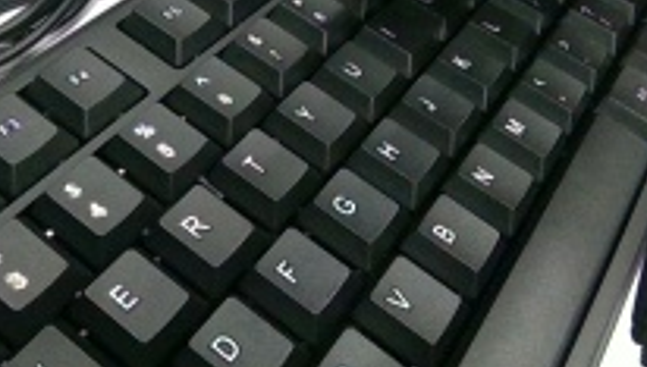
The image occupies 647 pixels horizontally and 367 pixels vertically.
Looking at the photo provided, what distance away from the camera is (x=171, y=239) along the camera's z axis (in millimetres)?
122

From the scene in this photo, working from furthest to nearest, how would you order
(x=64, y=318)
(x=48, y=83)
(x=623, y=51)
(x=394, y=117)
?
1. (x=623, y=51)
2. (x=394, y=117)
3. (x=48, y=83)
4. (x=64, y=318)

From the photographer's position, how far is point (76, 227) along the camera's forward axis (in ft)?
0.388

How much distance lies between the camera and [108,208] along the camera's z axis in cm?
12.1

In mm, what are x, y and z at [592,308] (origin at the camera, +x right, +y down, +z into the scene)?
(53, 25, 143)

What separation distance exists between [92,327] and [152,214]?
25 millimetres

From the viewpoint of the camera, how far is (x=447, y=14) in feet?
0.594

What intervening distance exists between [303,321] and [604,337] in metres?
0.062

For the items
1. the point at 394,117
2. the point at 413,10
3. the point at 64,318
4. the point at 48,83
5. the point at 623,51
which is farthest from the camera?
the point at 623,51

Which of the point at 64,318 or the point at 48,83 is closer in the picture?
the point at 64,318

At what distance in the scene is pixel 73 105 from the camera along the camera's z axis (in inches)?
5.19

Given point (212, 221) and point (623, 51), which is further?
point (623, 51)

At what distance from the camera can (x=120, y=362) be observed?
11.1 centimetres

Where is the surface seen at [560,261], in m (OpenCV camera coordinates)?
(0.047, 0.016, 0.145)

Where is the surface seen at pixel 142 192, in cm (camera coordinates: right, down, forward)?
(-3.6, 0.2, 13.2)

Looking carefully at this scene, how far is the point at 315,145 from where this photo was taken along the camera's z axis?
0.144m

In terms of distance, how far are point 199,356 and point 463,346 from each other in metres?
0.049

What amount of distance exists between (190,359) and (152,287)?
0.014m

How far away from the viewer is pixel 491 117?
168mm

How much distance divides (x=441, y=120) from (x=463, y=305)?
0.044 metres

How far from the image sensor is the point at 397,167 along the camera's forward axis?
146mm

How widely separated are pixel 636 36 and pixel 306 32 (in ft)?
0.326

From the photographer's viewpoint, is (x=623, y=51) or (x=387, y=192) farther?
(x=623, y=51)
